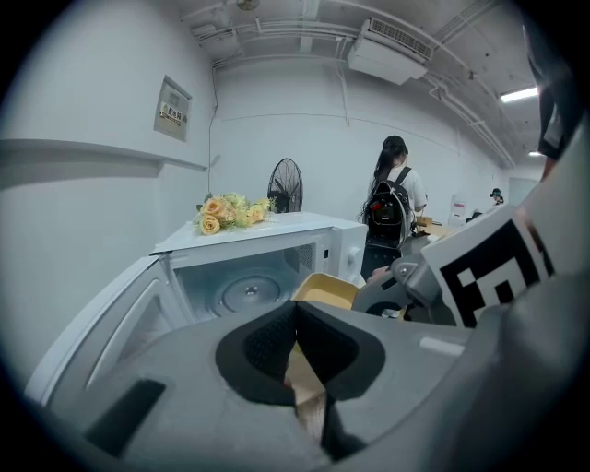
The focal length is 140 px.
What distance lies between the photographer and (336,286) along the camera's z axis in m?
0.26

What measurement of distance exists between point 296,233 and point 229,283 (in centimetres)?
31.9

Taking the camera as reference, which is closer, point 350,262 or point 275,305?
point 275,305

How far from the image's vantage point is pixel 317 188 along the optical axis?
169.8 centimetres

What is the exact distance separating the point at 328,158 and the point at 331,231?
1.65 meters

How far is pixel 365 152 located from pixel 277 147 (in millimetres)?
1166

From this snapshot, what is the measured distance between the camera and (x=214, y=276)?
1.462 ft

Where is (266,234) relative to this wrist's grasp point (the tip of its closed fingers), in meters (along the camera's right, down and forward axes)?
(-0.058, -0.052, 0.137)

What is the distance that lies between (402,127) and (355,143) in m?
0.99

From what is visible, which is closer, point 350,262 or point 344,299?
point 344,299

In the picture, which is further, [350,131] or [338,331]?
[350,131]

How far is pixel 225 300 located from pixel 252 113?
207.0cm

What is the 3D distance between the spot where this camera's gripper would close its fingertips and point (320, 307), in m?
0.02

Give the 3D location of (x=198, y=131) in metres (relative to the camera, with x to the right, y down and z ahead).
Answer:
(-1.103, -1.178, 1.188)

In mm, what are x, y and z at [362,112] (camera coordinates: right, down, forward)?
(952, -1718, 1466)

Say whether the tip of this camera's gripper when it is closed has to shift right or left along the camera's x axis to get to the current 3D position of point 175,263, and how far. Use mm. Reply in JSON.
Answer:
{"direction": "left", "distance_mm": 197}

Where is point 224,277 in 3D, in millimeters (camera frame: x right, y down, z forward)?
(-251, 154, 453)

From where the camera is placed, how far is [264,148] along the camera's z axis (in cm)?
154.2

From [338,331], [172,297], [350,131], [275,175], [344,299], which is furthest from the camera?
[350,131]

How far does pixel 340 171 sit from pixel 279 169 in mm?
907

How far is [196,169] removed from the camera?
132.8 cm

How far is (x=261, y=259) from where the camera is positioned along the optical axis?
1.687ft

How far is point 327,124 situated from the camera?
150.9 centimetres

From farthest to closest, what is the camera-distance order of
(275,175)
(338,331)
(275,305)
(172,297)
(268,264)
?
(275,175)
(268,264)
(172,297)
(275,305)
(338,331)

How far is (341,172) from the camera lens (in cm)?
166.4

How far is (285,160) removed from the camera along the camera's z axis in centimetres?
121.5

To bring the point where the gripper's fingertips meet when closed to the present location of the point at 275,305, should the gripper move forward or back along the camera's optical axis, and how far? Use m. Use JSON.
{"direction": "back", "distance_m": 0.018}
